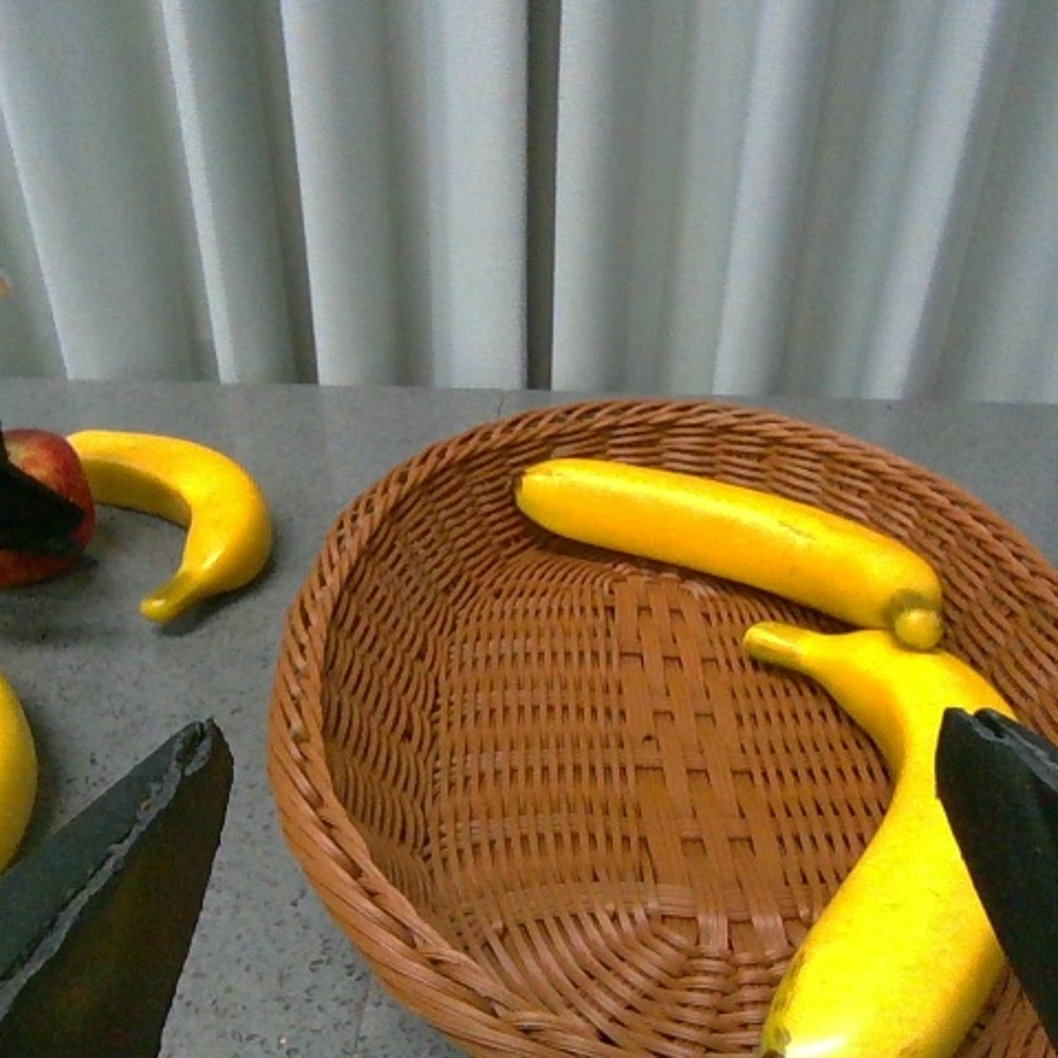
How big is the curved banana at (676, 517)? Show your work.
Actual size ~ 17.8 cm
Opposite edges: (526, 469), (940, 602)
Size in the image = sqrt((940 - 526)**2 + (602 - 469)**2) = 435 px
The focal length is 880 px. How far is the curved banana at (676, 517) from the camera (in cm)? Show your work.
Depth = focal length * actual size / size in the image = 880 * 17.8 / 435 = 36.0 cm
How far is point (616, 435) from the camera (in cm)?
41.8
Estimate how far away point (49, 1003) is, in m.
0.066
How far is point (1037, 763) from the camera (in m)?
0.085
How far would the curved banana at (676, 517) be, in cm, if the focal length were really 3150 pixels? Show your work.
Depth = focal length * actual size / size in the image = 3150 * 17.8 / 435 = 128.9 cm
